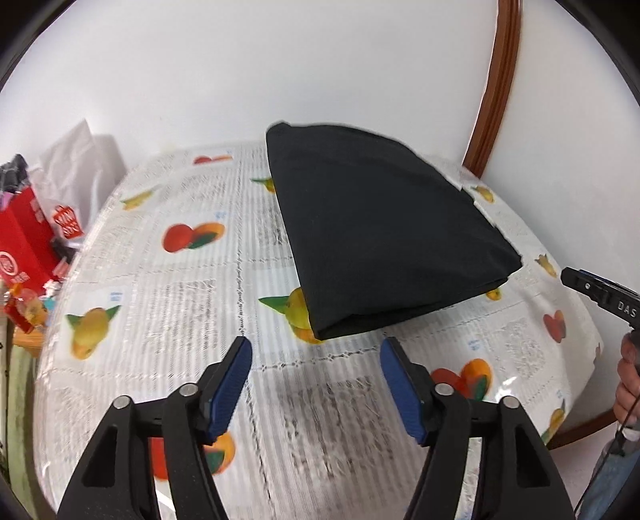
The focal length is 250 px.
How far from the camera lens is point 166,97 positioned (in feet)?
1.180

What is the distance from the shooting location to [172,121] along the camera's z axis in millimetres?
410

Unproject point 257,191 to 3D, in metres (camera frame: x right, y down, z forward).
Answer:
(-0.090, -0.131, 0.355)

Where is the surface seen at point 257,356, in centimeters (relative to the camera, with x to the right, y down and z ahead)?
(-4.8, 6.4, 19.0)

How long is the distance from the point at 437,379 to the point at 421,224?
6.25 inches

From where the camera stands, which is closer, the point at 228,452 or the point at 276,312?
the point at 228,452

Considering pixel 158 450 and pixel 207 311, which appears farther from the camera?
pixel 207 311

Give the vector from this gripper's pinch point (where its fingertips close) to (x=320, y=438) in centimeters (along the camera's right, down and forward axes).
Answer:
(0.4, 8.1, 2.0)

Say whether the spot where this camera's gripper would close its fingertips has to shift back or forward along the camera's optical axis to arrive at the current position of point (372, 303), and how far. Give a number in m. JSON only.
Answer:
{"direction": "forward", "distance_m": 0.059}

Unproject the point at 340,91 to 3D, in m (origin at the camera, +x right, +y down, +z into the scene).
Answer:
(0.057, -0.429, 0.451)

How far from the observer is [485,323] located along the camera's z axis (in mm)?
228

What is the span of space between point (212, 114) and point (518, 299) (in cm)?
67.3

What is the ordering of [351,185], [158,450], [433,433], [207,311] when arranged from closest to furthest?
[433,433] < [158,450] < [207,311] < [351,185]

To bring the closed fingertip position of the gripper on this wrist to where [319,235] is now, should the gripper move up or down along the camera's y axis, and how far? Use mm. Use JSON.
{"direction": "up", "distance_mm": 75}

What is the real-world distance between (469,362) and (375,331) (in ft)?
0.340

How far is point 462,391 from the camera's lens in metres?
0.176

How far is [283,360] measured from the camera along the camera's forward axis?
190 mm

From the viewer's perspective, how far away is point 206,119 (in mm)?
434

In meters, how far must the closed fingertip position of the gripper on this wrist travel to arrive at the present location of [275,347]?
0.078

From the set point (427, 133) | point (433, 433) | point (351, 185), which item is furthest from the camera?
point (427, 133)

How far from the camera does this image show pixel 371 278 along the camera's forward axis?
7.99 inches

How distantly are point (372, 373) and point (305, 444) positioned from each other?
79 mm

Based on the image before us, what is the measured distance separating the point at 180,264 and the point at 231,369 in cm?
20.7

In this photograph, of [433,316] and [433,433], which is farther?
[433,316]

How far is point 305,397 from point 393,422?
0.071 metres

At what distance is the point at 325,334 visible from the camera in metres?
0.203

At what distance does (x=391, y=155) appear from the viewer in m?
0.322
